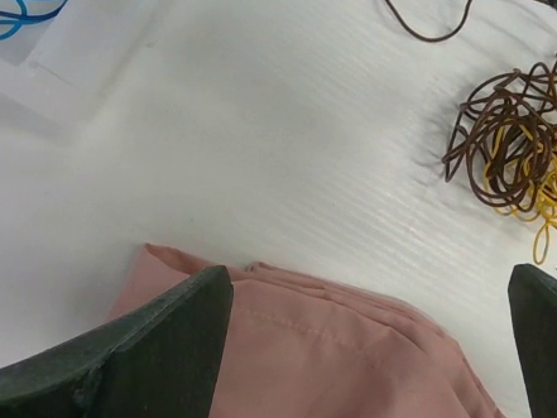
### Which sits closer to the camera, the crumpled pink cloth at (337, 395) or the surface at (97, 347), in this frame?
The surface at (97, 347)

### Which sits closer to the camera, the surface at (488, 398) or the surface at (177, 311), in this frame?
The surface at (177, 311)

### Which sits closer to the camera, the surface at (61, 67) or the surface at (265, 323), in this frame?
The surface at (61, 67)

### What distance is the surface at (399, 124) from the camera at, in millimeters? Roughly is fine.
About 268 mm

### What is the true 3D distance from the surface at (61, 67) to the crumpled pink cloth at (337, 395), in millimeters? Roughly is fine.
About 185 mm

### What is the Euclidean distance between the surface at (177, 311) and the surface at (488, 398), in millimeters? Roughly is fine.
About 214 mm

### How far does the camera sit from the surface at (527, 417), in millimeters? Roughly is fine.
About 278 mm

